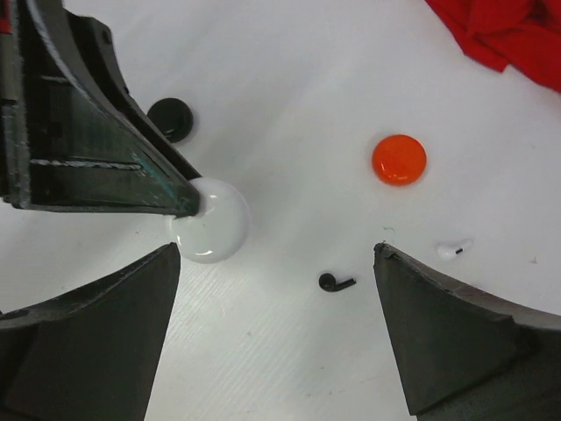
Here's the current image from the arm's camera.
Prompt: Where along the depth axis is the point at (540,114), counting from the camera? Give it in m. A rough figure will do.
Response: Maybe 0.32 m.

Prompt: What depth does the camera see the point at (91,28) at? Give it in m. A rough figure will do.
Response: That's 0.18 m.

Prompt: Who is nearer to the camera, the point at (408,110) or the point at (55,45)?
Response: That's the point at (55,45).

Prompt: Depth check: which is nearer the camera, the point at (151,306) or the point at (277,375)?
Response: The point at (151,306) is the nearer one.

